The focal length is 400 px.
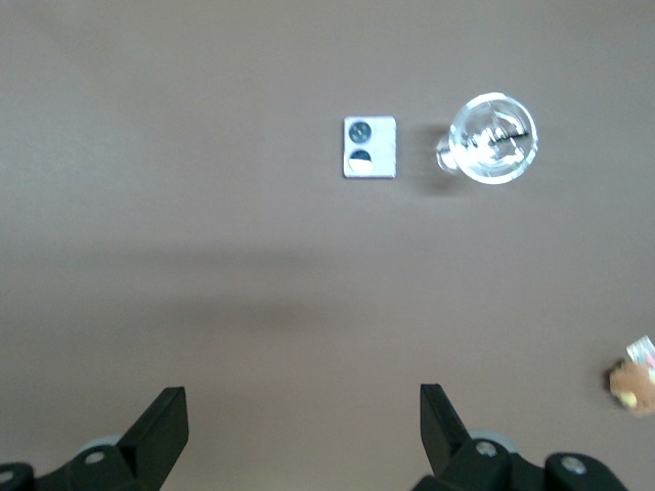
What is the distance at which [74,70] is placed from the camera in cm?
58.1

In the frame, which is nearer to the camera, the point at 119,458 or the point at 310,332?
the point at 119,458

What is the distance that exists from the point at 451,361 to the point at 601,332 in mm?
233

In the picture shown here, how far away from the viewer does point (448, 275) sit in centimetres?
60.2

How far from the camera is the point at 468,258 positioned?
59.7cm

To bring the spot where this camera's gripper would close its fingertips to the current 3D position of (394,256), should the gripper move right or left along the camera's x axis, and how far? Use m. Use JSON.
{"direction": "right", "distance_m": 0.108}

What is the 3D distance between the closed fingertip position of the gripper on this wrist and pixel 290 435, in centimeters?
54.0

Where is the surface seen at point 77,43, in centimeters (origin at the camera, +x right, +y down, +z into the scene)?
(-37.2, -30.0, 57.7)

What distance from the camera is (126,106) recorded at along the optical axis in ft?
1.920

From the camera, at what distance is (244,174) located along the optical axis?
592 millimetres

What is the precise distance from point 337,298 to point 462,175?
0.859ft

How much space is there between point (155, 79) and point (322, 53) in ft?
0.820

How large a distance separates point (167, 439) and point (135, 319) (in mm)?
558

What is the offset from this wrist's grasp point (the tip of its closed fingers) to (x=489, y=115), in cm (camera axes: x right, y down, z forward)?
(19.1, -20.9, 28.0)

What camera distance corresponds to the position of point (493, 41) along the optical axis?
1.832 feet

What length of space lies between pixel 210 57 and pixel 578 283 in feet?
2.116

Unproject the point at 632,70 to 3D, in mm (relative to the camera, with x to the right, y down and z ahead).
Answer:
(429, -251, 557)

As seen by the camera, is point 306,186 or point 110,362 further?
point 110,362

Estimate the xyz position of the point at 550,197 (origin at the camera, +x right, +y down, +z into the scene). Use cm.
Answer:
(32.6, -7.3, 58.3)

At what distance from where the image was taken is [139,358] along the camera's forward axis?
2.078 feet

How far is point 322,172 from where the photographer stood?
1.932ft

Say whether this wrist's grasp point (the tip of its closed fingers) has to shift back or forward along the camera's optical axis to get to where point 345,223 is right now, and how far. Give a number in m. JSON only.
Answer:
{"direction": "forward", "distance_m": 0.433}

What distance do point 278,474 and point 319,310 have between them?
28.8cm

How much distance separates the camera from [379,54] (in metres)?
0.566

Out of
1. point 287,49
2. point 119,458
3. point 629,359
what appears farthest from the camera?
point 629,359

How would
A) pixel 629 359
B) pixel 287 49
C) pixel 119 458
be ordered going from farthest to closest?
pixel 629 359 > pixel 287 49 > pixel 119 458

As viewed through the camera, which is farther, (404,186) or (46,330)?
(46,330)
